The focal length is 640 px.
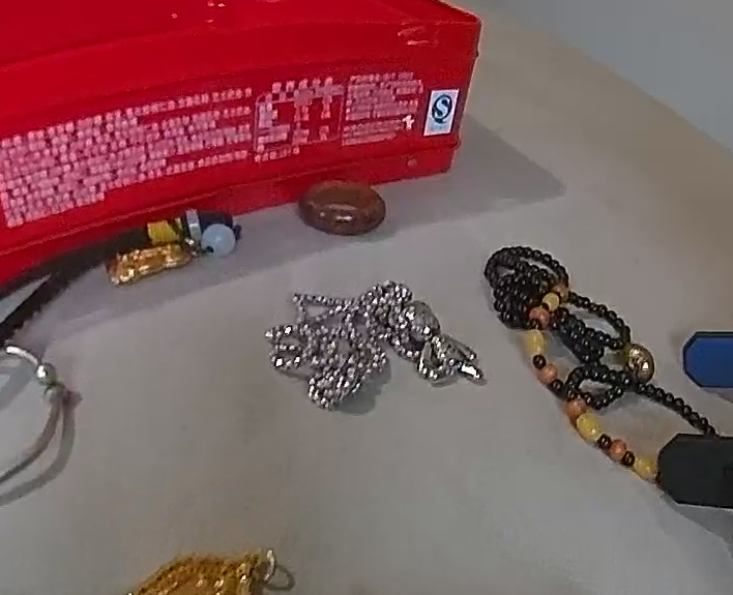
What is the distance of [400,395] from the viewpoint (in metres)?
0.161

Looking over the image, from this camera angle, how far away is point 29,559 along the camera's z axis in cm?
10.5

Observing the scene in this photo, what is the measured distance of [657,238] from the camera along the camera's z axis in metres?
0.270

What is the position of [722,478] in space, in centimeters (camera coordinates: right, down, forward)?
(9.1, 3.7, 13.7)

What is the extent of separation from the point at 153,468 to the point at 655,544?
0.414 feet

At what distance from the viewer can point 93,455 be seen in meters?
0.128

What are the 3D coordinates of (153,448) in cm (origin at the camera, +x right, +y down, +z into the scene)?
(-4.7, 3.3, 13.3)

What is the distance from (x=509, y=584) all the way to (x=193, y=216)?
0.136 metres

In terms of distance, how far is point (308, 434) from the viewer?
14.6 cm

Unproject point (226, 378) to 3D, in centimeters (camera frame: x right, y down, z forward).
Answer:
(-3.5, 2.0, 15.4)

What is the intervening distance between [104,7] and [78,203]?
23.7 centimetres

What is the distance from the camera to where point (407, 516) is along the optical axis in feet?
0.439

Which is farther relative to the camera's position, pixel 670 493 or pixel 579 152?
pixel 579 152

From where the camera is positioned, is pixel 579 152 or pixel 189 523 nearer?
pixel 189 523

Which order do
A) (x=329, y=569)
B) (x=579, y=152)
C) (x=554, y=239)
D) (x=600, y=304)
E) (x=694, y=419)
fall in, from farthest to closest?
1. (x=579, y=152)
2. (x=554, y=239)
3. (x=600, y=304)
4. (x=694, y=419)
5. (x=329, y=569)

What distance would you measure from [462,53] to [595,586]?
0.614 feet

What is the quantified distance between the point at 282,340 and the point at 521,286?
81mm

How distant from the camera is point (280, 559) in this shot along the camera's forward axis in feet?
0.392

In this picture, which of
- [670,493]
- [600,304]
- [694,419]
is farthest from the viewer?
[600,304]

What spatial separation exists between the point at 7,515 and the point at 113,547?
0.025 metres

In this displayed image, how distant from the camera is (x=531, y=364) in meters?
0.181

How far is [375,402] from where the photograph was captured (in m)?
0.158

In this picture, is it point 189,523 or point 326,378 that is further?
point 326,378
